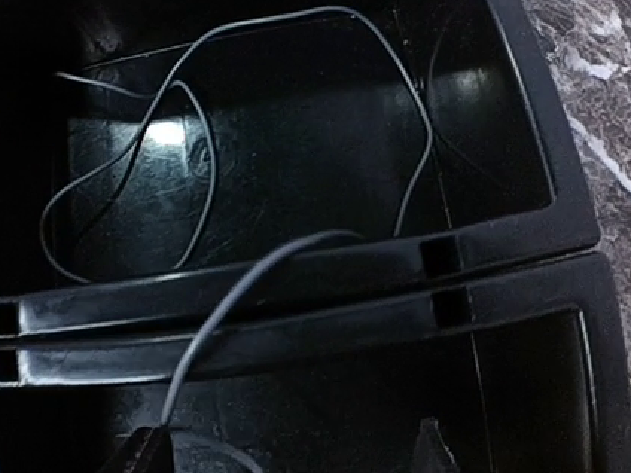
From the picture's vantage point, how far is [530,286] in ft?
0.29

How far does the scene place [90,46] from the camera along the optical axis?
0.564ft

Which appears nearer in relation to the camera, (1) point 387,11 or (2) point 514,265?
(2) point 514,265

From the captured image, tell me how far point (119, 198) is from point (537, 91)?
0.467 ft

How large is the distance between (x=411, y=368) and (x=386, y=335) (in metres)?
0.08

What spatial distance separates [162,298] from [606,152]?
171 millimetres

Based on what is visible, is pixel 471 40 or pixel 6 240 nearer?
pixel 471 40

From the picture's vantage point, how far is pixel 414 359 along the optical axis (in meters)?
0.16

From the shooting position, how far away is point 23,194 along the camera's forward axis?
6.12 inches

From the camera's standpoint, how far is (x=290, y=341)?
9.0 cm

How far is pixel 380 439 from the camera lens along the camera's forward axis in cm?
15.8

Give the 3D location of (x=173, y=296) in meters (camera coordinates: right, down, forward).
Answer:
(-0.026, 0.011, 0.092)

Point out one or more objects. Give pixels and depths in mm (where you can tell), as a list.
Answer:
- thin dark grey wire (212, 152)
- black three-compartment bin (276, 283): 92 mm

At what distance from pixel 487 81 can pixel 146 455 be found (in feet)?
0.36

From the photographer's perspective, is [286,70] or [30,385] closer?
[30,385]

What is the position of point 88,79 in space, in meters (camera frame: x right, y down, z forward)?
(-0.090, -0.061, 0.182)

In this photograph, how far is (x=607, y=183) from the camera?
6.84 inches

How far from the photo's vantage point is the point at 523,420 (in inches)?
4.87
